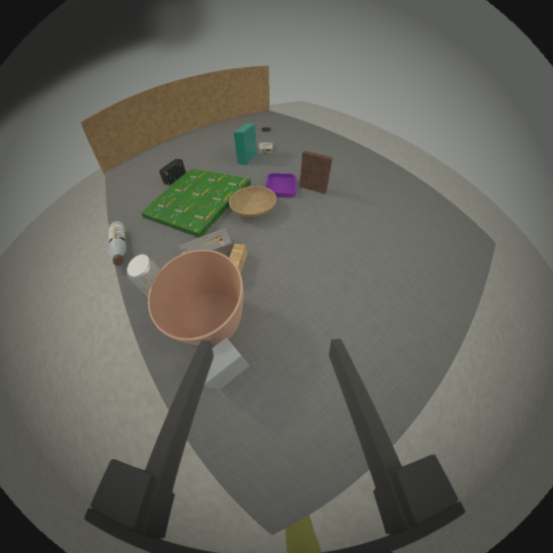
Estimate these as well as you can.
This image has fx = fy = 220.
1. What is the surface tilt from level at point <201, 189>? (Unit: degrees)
around 0°
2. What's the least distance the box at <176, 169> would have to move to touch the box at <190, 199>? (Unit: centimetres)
around 3.3cm
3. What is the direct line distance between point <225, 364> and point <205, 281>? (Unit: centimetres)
around 18.8cm
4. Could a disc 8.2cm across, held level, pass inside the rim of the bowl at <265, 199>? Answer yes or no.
yes
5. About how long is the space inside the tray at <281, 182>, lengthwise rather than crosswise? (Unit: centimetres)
around 10.7cm
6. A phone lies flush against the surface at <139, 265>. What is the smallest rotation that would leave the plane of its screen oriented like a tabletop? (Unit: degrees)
around 0°
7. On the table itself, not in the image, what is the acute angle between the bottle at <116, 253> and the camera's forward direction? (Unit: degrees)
around 31°
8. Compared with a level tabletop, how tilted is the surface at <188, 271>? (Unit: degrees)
around 80°
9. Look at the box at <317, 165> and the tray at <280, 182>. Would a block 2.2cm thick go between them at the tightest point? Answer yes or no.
no
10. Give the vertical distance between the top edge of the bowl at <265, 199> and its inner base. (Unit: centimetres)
around 3.2cm
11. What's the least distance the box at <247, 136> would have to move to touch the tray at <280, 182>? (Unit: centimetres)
around 13.0cm
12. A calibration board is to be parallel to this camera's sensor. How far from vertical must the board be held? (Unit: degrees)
around 58°
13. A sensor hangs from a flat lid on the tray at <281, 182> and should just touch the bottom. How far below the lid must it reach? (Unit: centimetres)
around 1.3cm
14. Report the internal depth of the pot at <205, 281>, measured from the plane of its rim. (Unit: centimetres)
around 10.9cm
